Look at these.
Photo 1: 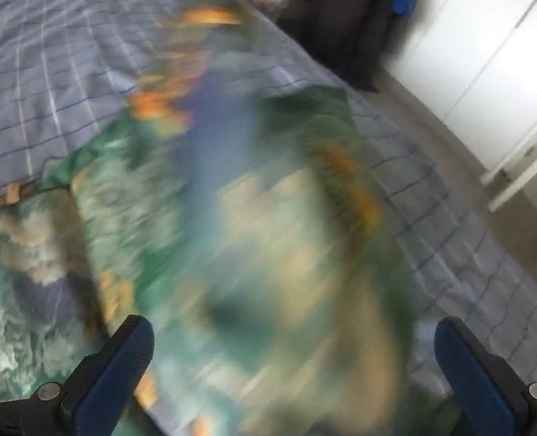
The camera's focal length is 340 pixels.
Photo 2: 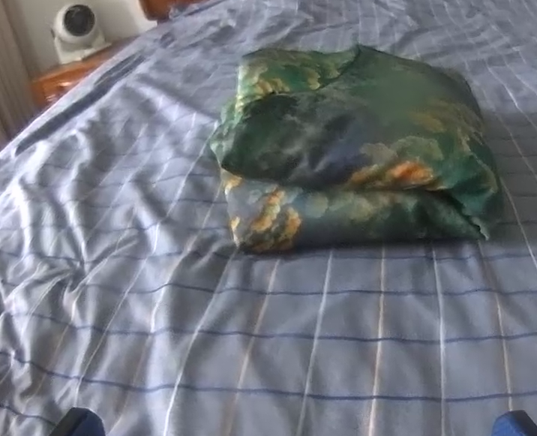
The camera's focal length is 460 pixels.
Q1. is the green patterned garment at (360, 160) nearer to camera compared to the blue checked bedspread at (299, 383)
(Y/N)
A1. N

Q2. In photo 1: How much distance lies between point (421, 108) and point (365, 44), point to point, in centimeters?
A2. about 72.6 centimetres

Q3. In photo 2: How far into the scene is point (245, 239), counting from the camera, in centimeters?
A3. about 42.6 centimetres

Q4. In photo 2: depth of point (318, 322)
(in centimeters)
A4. about 35.7 centimetres

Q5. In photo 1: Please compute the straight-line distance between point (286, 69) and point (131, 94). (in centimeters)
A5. about 29.4 centimetres

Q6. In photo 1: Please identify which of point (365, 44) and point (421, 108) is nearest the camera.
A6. point (365, 44)

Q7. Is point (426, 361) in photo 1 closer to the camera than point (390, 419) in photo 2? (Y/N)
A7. N

